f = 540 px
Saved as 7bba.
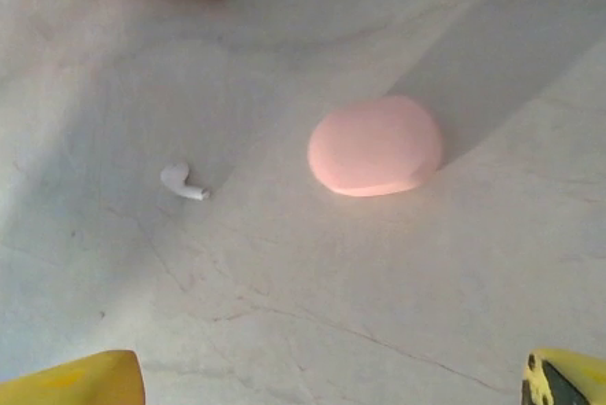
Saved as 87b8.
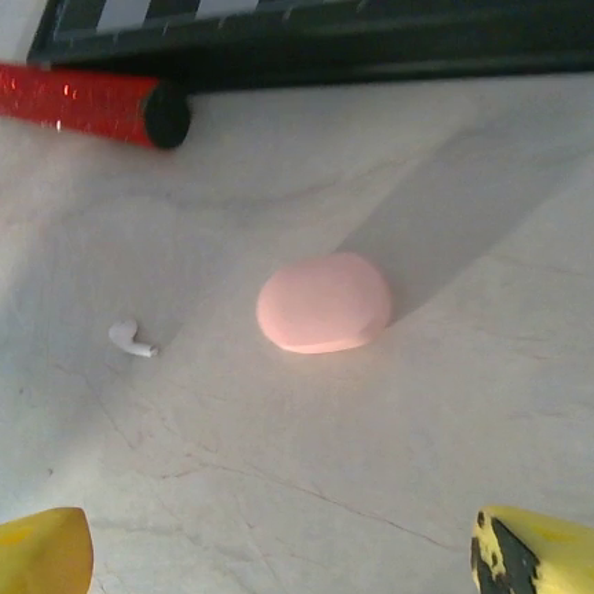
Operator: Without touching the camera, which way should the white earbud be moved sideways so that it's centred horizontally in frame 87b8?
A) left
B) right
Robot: B
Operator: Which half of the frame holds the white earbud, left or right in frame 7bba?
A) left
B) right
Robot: A
